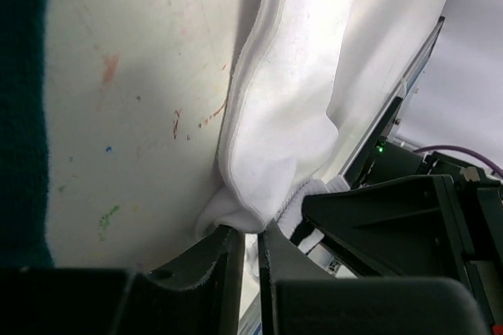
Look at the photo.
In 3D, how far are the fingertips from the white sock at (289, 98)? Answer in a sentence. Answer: The white sock at (289, 98) lies roughly 55 millimetres from the fingertips.
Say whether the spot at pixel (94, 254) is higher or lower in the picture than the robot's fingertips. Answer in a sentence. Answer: The spot at pixel (94, 254) is lower in the picture.
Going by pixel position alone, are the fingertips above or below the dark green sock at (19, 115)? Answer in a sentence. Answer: The fingertips appear below the dark green sock at (19, 115) in the camera image.
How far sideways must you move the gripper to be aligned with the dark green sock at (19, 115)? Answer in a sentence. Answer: Laterally, the dark green sock at (19, 115) lies away from the gripper tips by 29 millimetres left.
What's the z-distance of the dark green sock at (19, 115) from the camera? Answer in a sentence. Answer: The depth of the dark green sock at (19, 115) is 47 millimetres.
